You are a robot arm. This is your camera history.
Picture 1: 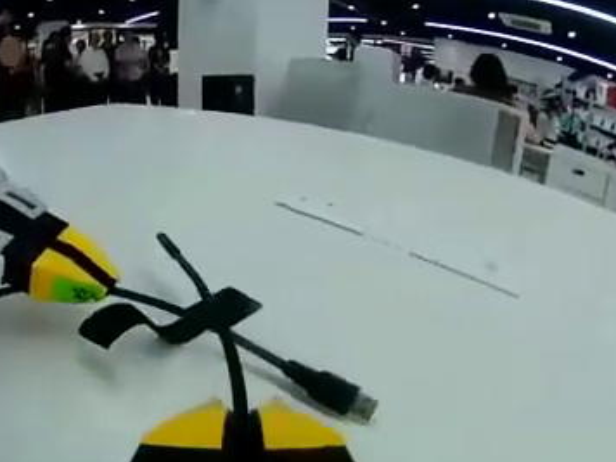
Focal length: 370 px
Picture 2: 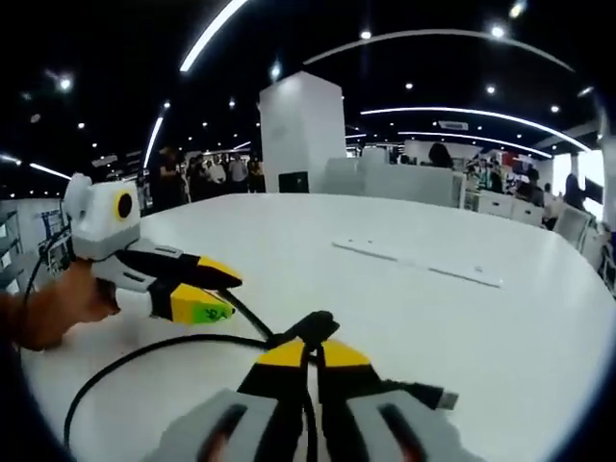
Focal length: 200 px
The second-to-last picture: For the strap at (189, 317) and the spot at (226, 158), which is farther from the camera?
The spot at (226, 158)
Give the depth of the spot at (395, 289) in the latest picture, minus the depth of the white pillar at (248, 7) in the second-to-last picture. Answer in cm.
-224.1 centimetres
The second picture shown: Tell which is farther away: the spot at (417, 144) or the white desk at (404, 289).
The spot at (417, 144)
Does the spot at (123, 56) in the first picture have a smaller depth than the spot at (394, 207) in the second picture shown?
No
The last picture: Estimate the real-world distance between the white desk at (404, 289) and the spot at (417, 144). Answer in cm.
710.0 centimetres
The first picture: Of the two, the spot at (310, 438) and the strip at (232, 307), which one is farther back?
The strip at (232, 307)
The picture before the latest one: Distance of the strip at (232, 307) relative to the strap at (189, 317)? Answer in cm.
3.1 centimetres
